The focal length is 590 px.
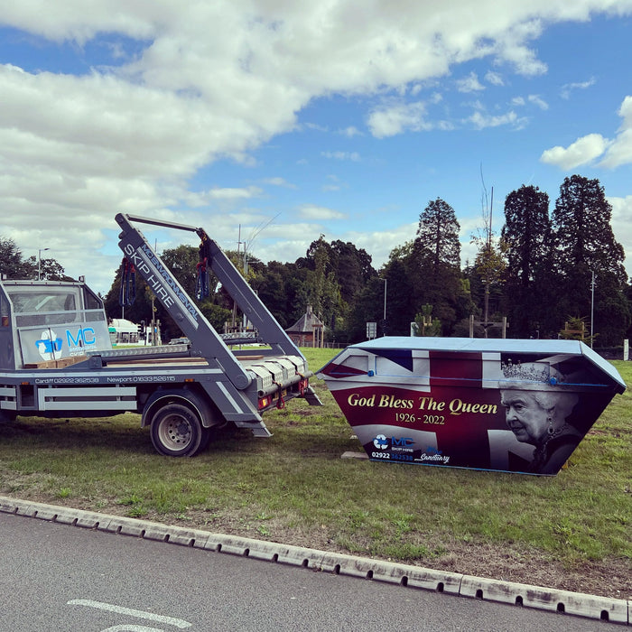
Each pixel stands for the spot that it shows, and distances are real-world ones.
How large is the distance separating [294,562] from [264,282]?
72.8 metres

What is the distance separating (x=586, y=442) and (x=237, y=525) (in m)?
5.48

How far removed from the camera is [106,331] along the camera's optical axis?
32.4 feet

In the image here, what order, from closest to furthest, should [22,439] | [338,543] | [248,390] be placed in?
1. [338,543]
2. [248,390]
3. [22,439]

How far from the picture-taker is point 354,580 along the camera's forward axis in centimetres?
416

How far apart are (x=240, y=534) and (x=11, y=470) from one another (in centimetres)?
354

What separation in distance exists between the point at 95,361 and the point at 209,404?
1.68 m

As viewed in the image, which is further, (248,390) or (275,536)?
(248,390)

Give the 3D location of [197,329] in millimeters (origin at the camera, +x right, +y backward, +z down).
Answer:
(-1446, -7234, 170)

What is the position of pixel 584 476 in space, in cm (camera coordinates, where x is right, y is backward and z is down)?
(297, -656, 177)

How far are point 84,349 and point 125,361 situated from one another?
1553 millimetres

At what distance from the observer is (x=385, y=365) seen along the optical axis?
6.88m

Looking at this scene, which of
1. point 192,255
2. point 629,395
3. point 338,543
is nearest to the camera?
point 338,543

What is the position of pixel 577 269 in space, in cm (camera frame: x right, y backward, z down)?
(2289, -5203, -407)

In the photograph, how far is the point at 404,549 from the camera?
4535 millimetres

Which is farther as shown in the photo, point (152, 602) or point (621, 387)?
point (621, 387)

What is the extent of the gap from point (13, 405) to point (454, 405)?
578cm

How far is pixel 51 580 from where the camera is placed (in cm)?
416

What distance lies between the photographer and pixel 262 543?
466 cm

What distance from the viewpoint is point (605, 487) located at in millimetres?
6180

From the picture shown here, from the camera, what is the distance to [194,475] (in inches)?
260

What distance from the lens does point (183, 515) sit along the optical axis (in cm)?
530

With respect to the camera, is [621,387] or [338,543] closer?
[338,543]
